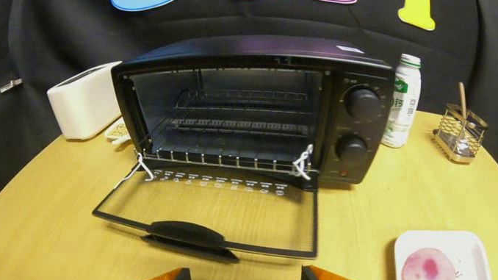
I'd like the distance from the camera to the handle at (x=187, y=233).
Roughly 20.7 centimeters.

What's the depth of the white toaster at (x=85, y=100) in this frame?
43.7 centimeters.

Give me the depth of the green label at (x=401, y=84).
It's 35.3 centimeters away.

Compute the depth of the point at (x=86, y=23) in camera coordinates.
That's 56.9 centimeters.

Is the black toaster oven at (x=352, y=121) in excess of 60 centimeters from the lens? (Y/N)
N

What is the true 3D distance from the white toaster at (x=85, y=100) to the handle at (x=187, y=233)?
About 43.3 centimeters apart.

